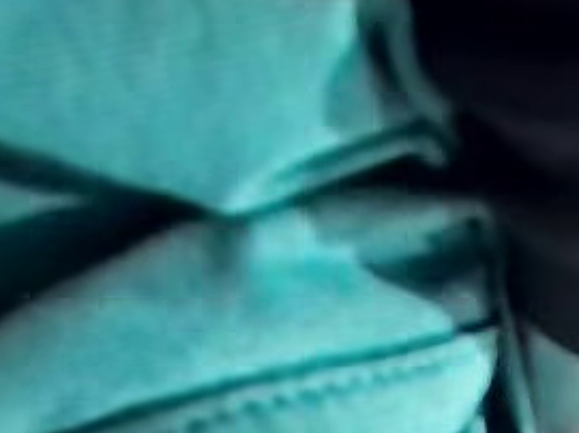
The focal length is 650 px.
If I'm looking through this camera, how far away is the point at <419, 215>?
about 6.8 centimeters
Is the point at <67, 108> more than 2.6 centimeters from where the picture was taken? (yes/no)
yes
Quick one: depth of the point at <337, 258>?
about 6.8 centimeters
